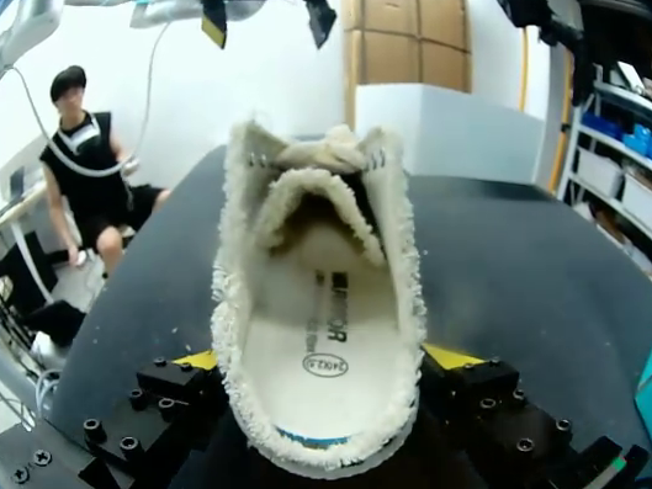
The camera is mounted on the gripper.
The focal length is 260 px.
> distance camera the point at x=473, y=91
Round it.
approximately 130 cm
